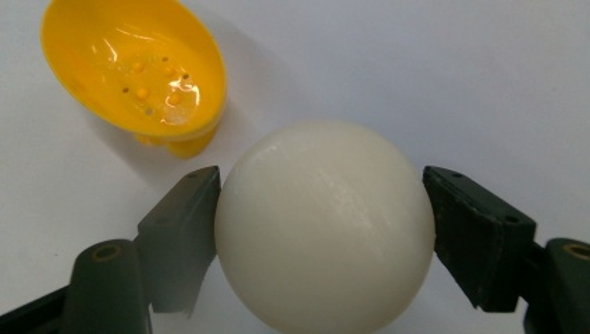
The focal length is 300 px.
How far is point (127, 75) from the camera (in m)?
0.191
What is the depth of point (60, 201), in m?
0.195
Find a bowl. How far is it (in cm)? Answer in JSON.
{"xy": [135, 66], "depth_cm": 19.3}
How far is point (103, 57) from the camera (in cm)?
19.0
